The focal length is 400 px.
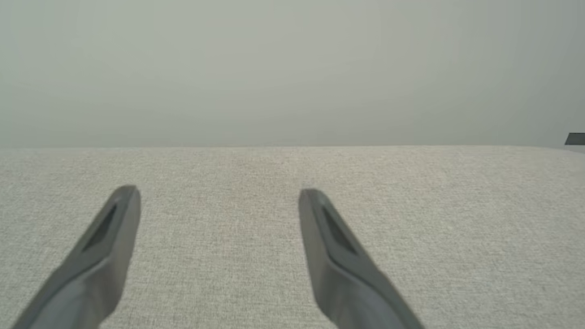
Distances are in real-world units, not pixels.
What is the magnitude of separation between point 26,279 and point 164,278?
93 millimetres

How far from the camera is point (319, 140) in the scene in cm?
61.0

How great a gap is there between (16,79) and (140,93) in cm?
21.4

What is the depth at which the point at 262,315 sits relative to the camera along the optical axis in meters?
0.229

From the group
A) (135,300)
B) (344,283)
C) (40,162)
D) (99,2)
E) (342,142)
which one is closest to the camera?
(344,283)

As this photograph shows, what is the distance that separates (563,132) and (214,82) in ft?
1.529

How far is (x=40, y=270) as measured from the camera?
23.9 cm

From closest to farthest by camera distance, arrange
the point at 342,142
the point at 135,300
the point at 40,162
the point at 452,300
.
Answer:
the point at 135,300, the point at 452,300, the point at 40,162, the point at 342,142

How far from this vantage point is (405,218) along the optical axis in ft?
1.061

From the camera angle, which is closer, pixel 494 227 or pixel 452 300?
pixel 452 300

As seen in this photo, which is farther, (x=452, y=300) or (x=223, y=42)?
(x=223, y=42)

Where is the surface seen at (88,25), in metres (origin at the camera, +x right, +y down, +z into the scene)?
(-0.287, -0.200, 0.523)

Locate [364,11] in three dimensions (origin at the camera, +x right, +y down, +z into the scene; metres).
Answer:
(0.086, -0.187, 0.516)

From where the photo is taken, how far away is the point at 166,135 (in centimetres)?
61.4

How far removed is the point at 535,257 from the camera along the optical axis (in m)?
0.300

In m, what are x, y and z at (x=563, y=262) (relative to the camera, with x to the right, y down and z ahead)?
(0.173, 0.064, 0.298)

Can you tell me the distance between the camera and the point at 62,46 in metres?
0.538

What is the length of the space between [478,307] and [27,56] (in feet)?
2.097

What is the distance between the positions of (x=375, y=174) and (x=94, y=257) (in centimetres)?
32.2

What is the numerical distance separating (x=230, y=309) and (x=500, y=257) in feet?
0.605

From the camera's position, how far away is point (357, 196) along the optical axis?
0.344m

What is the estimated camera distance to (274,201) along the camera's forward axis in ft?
1.065

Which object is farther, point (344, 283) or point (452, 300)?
point (452, 300)
